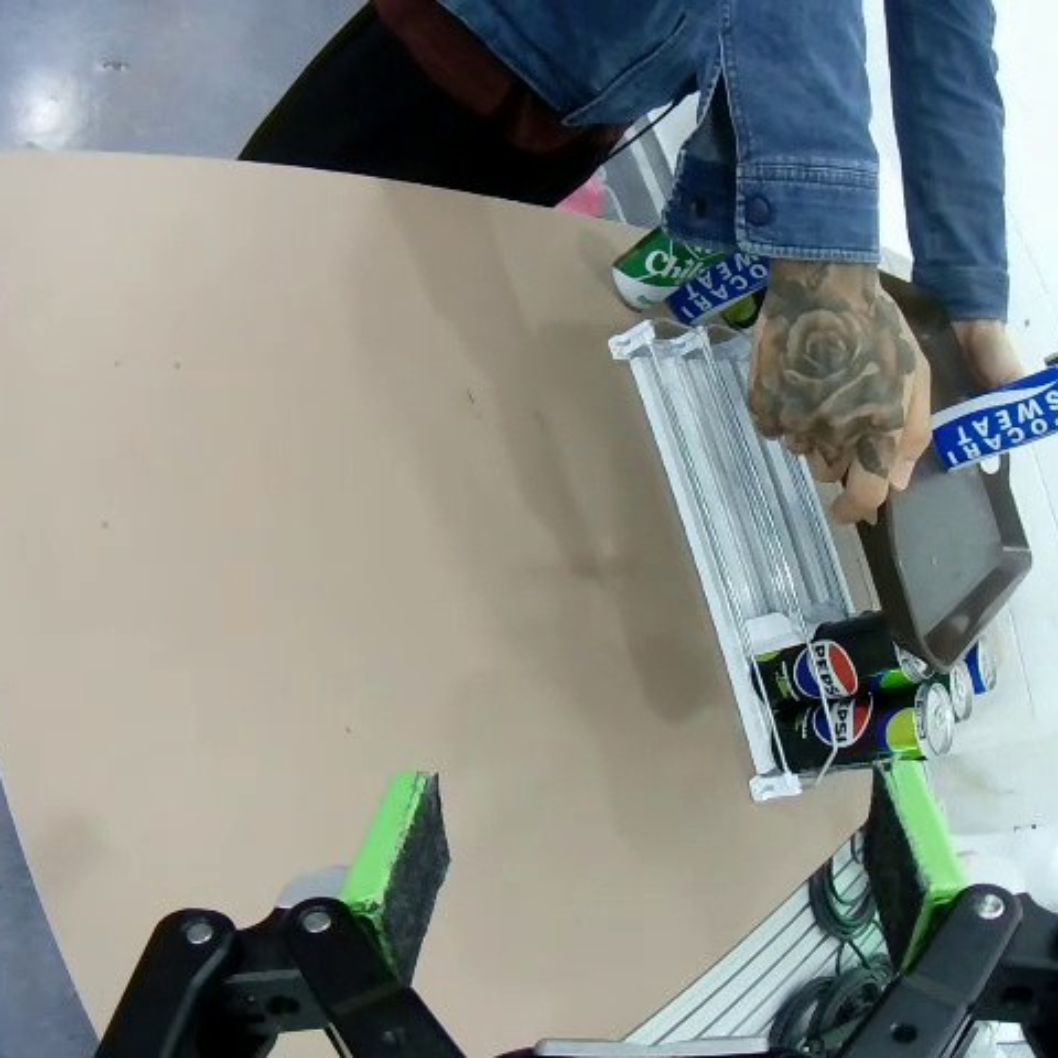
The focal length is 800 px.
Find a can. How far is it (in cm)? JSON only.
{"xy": [649, 274], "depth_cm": 61.7}
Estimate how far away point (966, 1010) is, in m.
0.065
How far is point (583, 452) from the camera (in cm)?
55.8
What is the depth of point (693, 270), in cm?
60.4
